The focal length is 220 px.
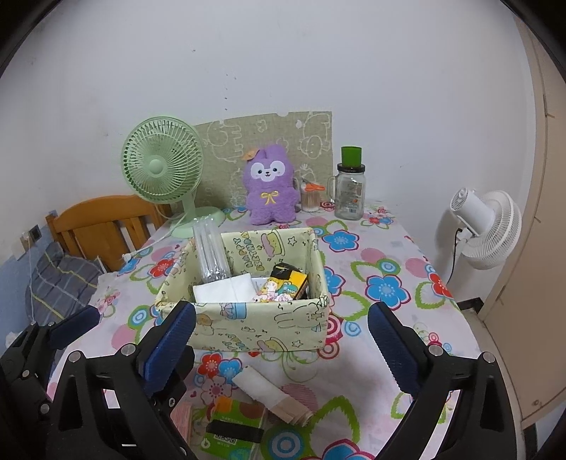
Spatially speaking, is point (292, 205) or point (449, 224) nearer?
point (292, 205)

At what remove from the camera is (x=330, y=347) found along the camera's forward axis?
0.255m

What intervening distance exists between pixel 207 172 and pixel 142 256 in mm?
324

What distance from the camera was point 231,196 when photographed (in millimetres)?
679

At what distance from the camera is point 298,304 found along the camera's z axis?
0.203 m

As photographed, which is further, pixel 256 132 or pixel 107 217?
pixel 107 217

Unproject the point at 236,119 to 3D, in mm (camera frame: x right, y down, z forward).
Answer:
(-131, -356, 552)

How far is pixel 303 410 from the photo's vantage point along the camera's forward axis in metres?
0.173

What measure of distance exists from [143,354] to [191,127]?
0.463 metres

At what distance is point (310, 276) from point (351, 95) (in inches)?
21.18

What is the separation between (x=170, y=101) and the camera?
509 millimetres

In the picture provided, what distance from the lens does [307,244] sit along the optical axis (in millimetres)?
336

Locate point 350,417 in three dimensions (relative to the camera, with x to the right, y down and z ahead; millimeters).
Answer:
(74, 189, 170)

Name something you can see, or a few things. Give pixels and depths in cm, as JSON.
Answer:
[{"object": "cartoon-print fabric box", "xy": [262, 329], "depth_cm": 22.1}, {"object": "white roll", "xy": [272, 393], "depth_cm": 19.3}, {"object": "purple plush toy", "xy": [271, 188], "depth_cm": 53.6}]

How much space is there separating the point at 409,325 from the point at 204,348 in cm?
28.8

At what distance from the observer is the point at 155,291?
1.214 feet

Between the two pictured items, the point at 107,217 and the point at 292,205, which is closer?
the point at 292,205

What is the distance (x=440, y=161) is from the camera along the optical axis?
0.564 meters
